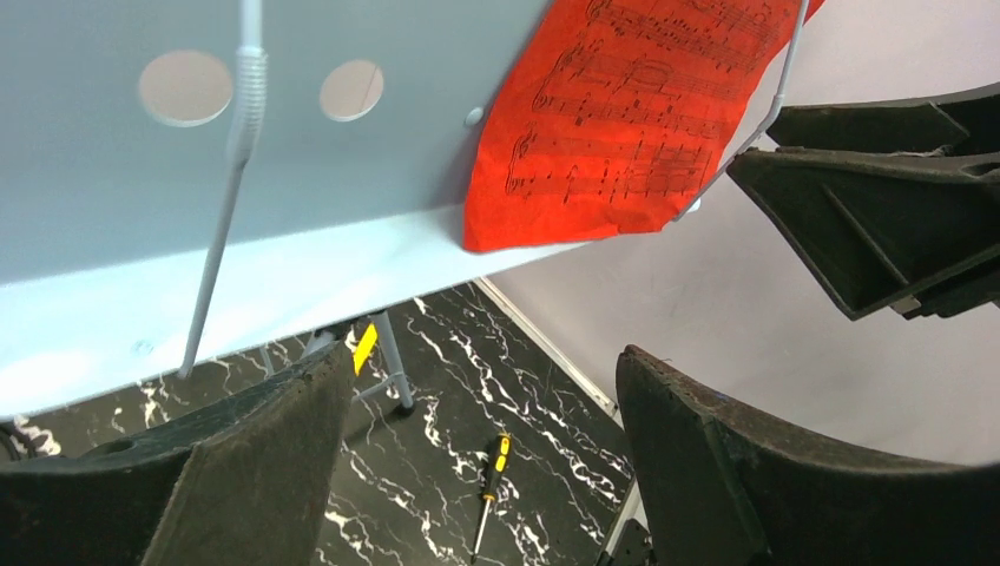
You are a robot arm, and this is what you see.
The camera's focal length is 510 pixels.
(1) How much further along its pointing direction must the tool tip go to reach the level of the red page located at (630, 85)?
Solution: 13.2 cm.
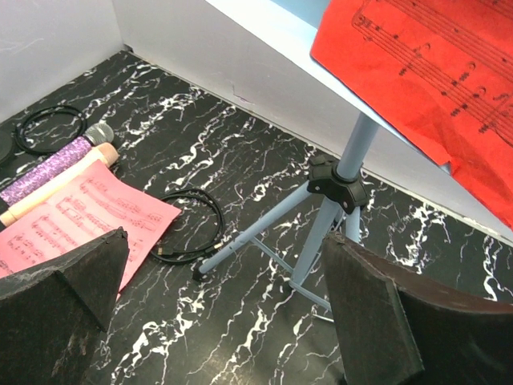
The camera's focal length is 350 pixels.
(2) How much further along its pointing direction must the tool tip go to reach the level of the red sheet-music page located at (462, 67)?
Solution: 5.7 cm.
